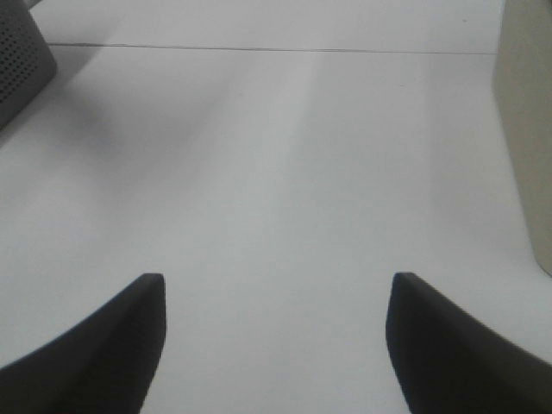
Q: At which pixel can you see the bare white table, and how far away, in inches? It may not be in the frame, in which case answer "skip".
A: column 276, row 172, 19.9 inches
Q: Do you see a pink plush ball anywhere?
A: No.
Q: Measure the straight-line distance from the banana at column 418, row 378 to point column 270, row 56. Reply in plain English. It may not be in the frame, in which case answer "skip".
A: skip
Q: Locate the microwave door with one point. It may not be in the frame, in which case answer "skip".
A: skip
